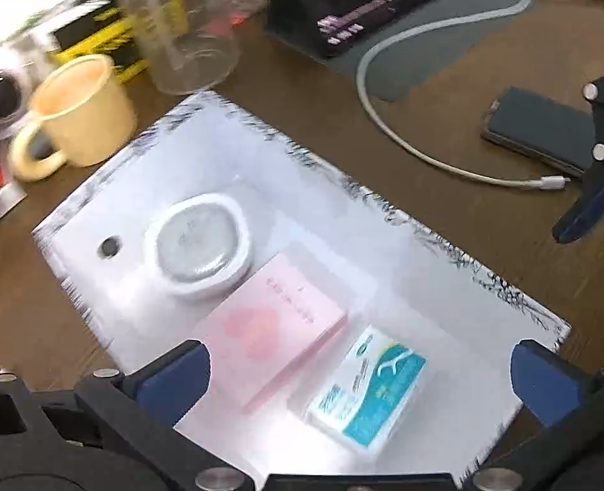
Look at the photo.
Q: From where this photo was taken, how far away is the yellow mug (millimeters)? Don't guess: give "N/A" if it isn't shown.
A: The depth is 388 millimetres.
